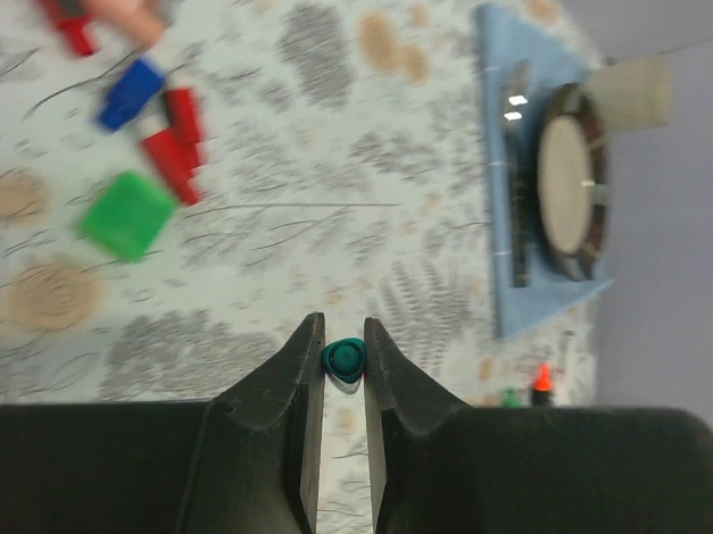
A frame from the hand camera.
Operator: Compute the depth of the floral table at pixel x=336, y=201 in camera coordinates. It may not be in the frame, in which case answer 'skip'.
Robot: 27.7 cm.
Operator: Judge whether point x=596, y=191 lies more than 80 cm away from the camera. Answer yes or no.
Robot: No.
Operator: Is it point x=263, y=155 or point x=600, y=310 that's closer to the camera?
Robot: Point x=263, y=155.
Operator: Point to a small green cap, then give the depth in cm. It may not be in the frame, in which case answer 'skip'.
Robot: x=343, y=360, 12.2 cm
